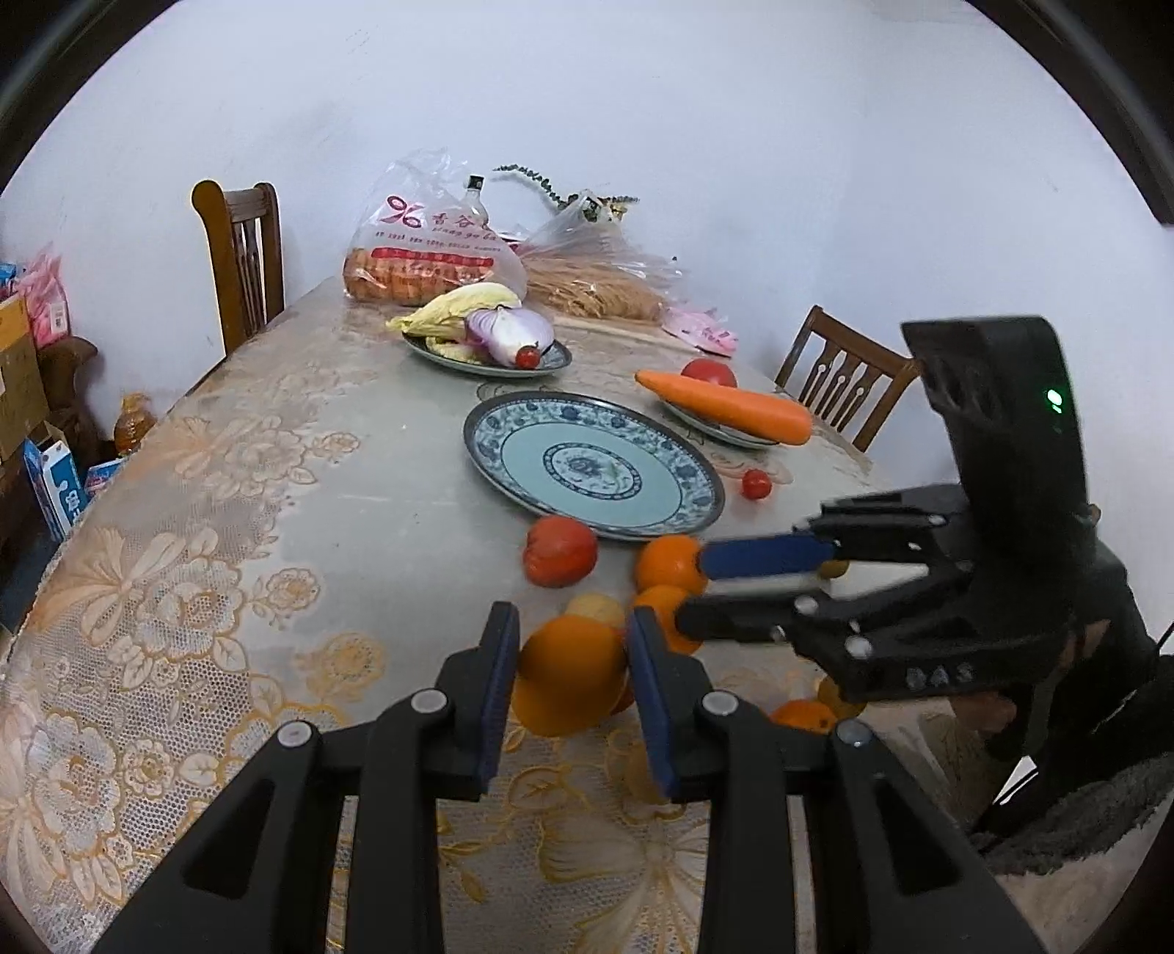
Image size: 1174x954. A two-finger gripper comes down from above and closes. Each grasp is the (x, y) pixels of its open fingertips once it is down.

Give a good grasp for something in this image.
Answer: [[525, 539], [585, 600]]

